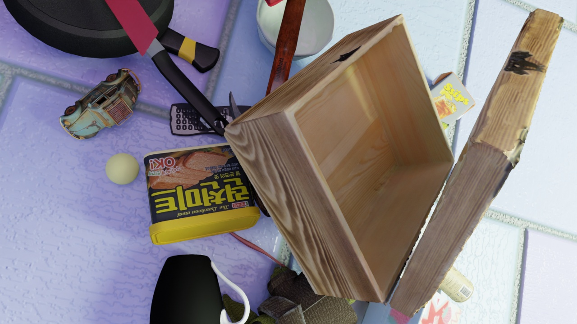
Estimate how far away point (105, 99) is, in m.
0.496
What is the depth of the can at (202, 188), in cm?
52.2
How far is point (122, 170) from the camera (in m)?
0.503
